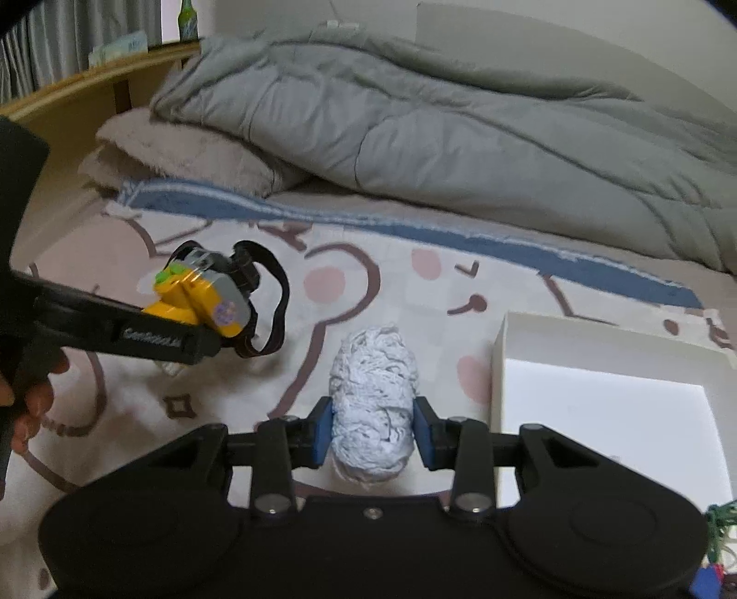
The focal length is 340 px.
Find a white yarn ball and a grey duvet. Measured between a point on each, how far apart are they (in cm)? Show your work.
White yarn ball: pixel (374, 371), depth ≈ 13.8 cm
Grey duvet: pixel (374, 115), depth ≈ 50.0 cm
Difference in the image plane ≈ 36.1 cm
Depth difference = 50.0 - 13.8 = 36.2 cm
Straight-line distance = √(difference in the image plane² + depth difference²) = √(36.1² + 36.2²) = 51.1 cm
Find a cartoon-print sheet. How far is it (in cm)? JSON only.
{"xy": [116, 408], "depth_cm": 23.5}
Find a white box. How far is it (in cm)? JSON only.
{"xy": [651, 402], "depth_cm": 23.9}
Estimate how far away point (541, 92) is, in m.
0.614
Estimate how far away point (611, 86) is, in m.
0.580
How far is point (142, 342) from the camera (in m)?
0.134
